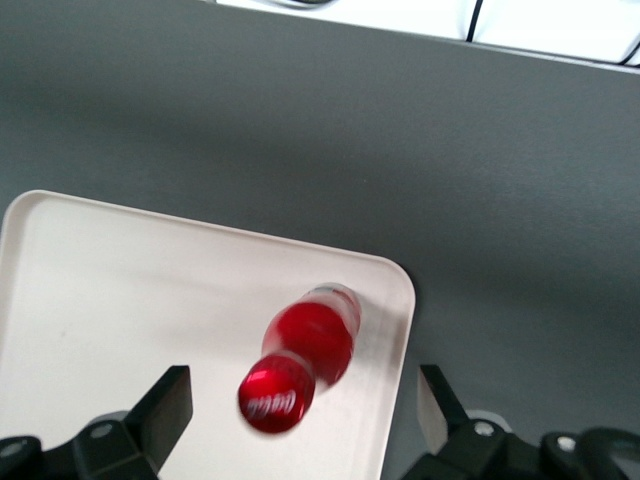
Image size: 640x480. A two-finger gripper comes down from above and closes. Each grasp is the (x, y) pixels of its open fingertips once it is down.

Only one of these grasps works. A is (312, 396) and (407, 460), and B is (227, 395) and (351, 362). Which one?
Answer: B

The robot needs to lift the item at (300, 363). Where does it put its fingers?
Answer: [[242, 344], [333, 407]]

